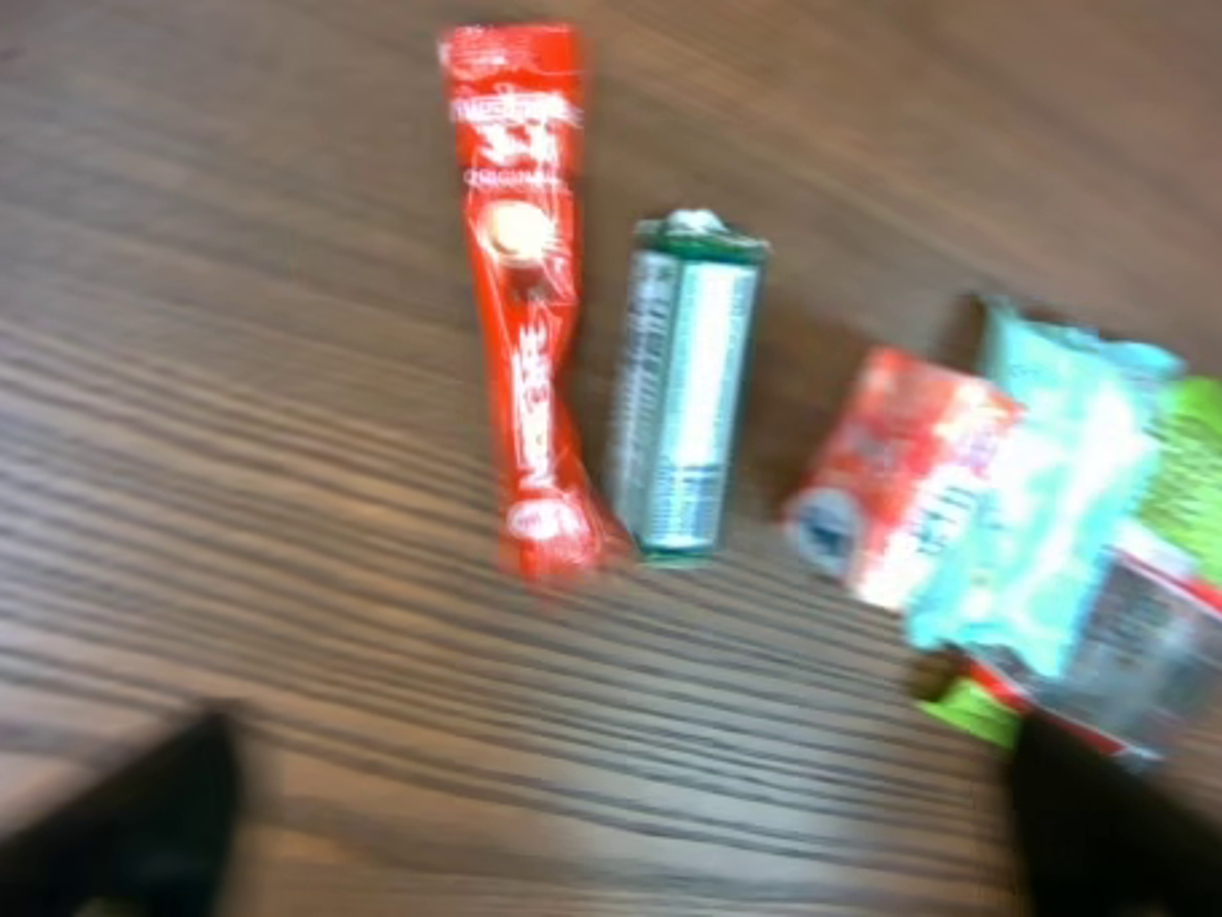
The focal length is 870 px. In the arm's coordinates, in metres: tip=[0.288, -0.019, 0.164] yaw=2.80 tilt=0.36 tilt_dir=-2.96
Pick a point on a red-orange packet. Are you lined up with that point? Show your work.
Red-orange packet: at (510, 63)
Where the gripper would land: (442, 393)
Offset right in the image ≈ 0.021 m
Offset up in the image ≈ 0.090 m
Image right, in the arm's axes = (cos(yaw), sin(yaw)) = (cos(2.80), sin(2.80)) = (-0.942, 0.335)
Image up, in the arm's axes = (-sin(yaw), cos(yaw)) = (-0.335, -0.942)
Move = offset right × image right + offset up × image up = 0.021 × (-0.942, 0.335) + 0.090 × (-0.335, -0.942) = (-0.050, -0.078) m
Goal = tip + move = (0.288, -0.019) + (-0.050, -0.078) = (0.238, -0.097) m
Distance to move = √((-0.050)² + (-0.078)²) = 0.093 m
Lined up (within 0.02 m)? 0.093 ≥ 0.02, so no
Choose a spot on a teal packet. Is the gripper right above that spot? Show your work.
Teal packet: at (1006, 599)
Where the gripper would land: (442, 393)
Offset right in the image ≈ 0.188 m
Offset up in the image ≈ -0.078 m
Image right, in the arm's axes = (cos(yaw), sin(yaw)) = (cos(2.80), sin(2.80)) = (-0.942, 0.335)
Image up, in the arm's axes = (-sin(yaw), cos(yaw)) = (-0.335, -0.942)
Move = offset right × image right + offset up × image up = 0.188 × (-0.942, 0.335) + (-0.078) × (-0.335, -0.942) = (-0.151, 0.136) m
Goal = tip + move = (0.288, -0.019) + (-0.151, 0.136) = (0.137, 0.117) m
Distance to move = √((-0.151)² + 0.136²) = 0.203 m
Lined up (within 0.02 m)? 0.203 ≥ 0.02, so no
